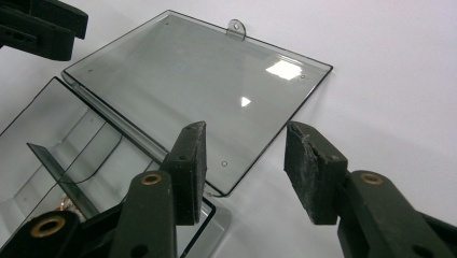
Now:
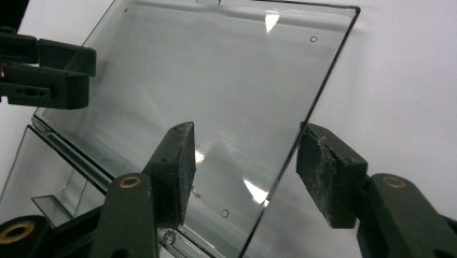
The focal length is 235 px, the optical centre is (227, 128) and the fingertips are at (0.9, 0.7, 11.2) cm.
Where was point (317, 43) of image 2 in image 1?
[304, 79]
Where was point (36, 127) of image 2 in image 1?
[64, 79]
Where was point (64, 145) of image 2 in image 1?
[91, 96]
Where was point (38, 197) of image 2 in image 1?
[32, 144]
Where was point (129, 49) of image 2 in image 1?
[163, 50]
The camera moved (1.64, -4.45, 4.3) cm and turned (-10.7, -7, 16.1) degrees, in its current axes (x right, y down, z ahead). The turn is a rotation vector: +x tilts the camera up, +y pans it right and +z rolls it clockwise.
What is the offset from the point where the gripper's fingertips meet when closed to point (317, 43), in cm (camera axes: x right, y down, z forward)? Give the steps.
Match in image 1: (304, 79)
Lens distortion: small
With the camera's turn undone = (304, 79) rotated by (10.7, 7, -16.1) degrees = (318, 1)
Shift in y = 1 - 43 = -42 px
Pixels from centre = 1 - 128 = -127 px
Depth = (focal length * move down - pixels from centre * move ahead) / shift = (235 * (-4.45) - (-127) * 4.3) / (-42) = (-1045.75 - (-546.1)) / (-42) = -499.65 / (-42) = 11.9 cm
Right of the camera = (x - centre x) * depth / focal length = (317 - 227) * 11.9 / 235 = 4.6 cm
Down from the camera = (y - centre y) * depth / focal length = (43 - 128) * 11.9 / 235 = -4.3 cm
From the fingertips = (right, down, depth) - fingertips = (4.6, -4.3, 11.9) - (0.9, 0.7, 11.2) = (3.7, -5.0, 0.7) cm
Between the fingers? no
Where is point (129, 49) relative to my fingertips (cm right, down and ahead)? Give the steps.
Match in image 1: (163, 50)
Lens distortion: small
With the camera's turn undone = (163, 50) rotated by (10.7, 7, -16.1) degrees = (163, 20)
Shift in x = 163 - 129 = 34 px
Pixels from centre = 163 - 227 = -64 px
Depth = (focal length * move right - pixels from centre * move ahead) / shift = (235 * 1.64 - (-64) * 4.3) / 34 = (385.4 - (-275.2)) / 34 = 660.6 / 34 = 19.4 cm
Right of the camera = (x - centre x) * depth / focal length = (129 - 227) * 19.4 / 235 = -8.1 cm
Down from the camera = (y - centre y) * depth / focal length = (49 - 128) * 19.4 / 235 = -6.5 cm
From the fingertips = (right, down, depth) - fingertips = (-8.1, -6.5, 19.4) - (0.9, 0.7, 11.2) = (-9.0, -7.2, 8.2) cm
Between the fingers? no
